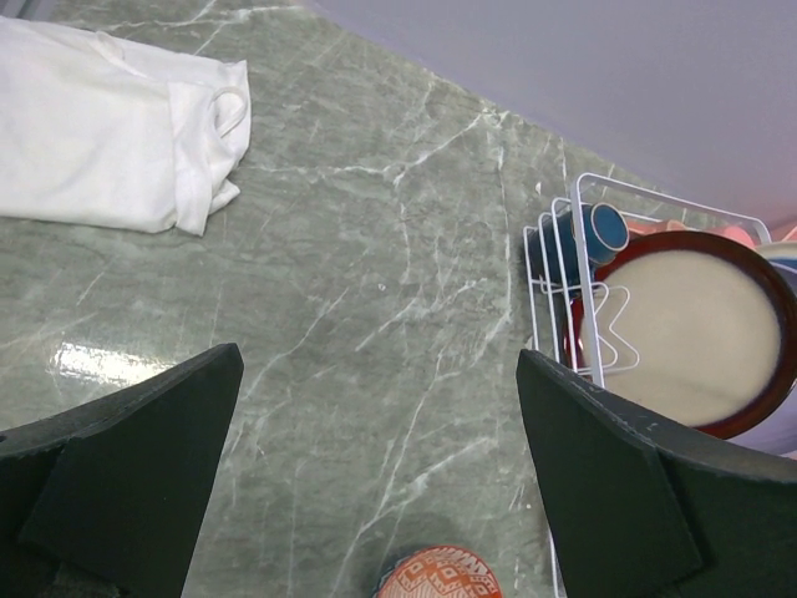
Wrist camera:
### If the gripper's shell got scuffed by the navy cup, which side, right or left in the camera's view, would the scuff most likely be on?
Right.

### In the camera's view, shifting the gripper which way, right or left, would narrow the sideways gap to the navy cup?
Right.

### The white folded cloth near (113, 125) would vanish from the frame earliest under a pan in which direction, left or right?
Right.

